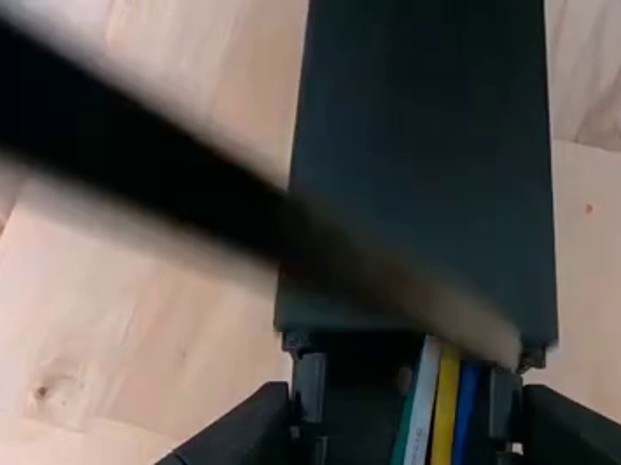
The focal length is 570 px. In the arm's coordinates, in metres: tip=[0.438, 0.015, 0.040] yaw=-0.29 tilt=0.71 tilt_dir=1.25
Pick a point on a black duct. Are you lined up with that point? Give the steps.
Black duct: at (422, 163)
Spot straight below the gripper: (413, 416)
Gap right in the image ≈ 0.001 m
Gap up in the image ≈ 0.043 m
Image right, in the arm's axes = (cos(yaw), sin(yaw)) = (cos(-0.29), sin(-0.29)) = (0.958, -0.286)
Image up, in the arm's axes = (-sin(yaw), cos(yaw)) = (0.286, 0.958)
Move = gap right * image right + gap up * image up = 0.001 * (0.958, -0.286) + 0.043 * (0.286, 0.958) = (0.013, 0.041) m
Target = tip + move = (0.438, 0.015) + (0.013, 0.041) = (0.451, 0.056) m
Distance to move = sqrt(0.013^2 + 0.041^2) = 0.043 m
Lined up (within 0.02 m)? 0.043 >= 0.02, so no
